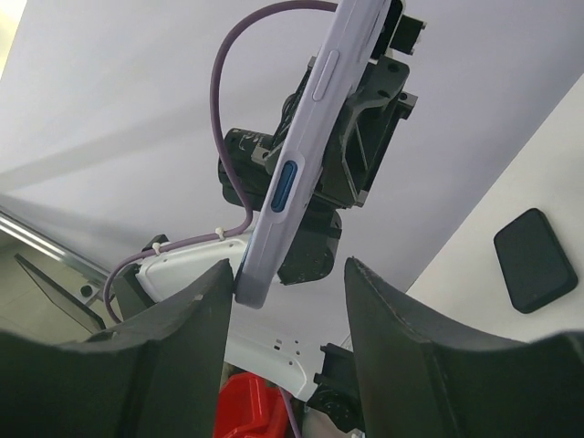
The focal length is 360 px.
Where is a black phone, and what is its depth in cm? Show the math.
Position in the image: (538, 271)
Endpoints: (503, 275), (559, 245)
Span in pixels = √((559 - 503)² + (275 - 245)²) = 64 px
Real span ≈ 7.3 cm
Depth = focal length × real span / span in pixels = 360 × 7.3 / 64 = 41.1 cm
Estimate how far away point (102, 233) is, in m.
0.80
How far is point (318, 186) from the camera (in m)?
0.20
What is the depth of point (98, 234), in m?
0.80
